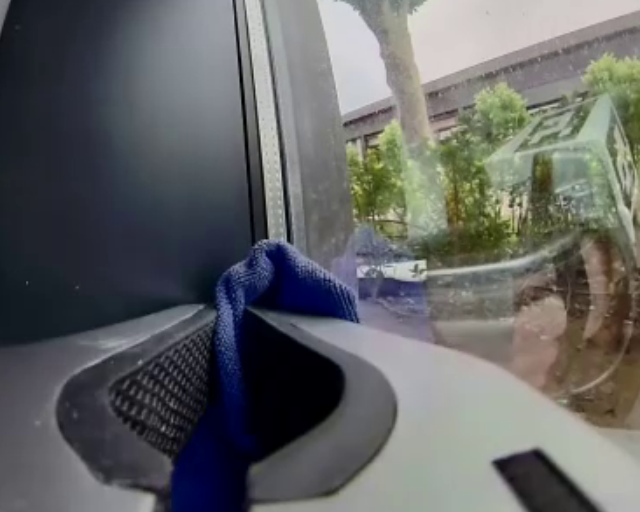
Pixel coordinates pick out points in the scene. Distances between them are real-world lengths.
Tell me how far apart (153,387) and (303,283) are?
6.6 cm

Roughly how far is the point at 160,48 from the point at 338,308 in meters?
0.146

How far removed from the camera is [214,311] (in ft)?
0.335

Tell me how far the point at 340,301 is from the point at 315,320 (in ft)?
0.042

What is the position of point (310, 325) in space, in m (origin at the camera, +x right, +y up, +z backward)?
(-0.003, -0.025, -0.099)

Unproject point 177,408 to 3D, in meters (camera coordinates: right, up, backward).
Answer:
(-0.044, -0.056, -0.082)

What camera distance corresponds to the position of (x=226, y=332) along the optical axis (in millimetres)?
104

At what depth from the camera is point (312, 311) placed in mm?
113

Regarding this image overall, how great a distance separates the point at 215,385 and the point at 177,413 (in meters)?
0.022

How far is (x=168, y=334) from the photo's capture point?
0.076m

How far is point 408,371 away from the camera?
0.237 ft

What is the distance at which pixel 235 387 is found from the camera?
0.103 meters

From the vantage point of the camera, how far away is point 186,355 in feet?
0.271

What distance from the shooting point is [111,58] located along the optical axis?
68 millimetres

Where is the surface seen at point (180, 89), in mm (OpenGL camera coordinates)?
(-64, 78, -97)

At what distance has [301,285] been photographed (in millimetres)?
113
